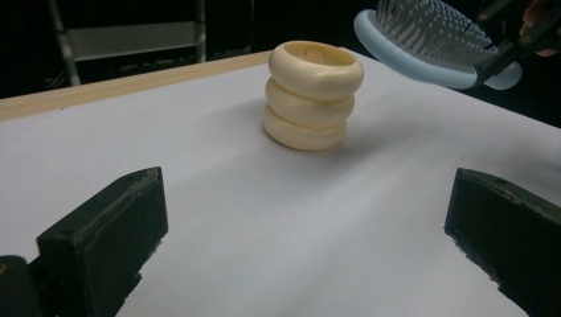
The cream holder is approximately 9.7 cm in width.
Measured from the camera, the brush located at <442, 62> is 20.1 cm away.
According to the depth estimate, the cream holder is 27.3 cm from the camera.
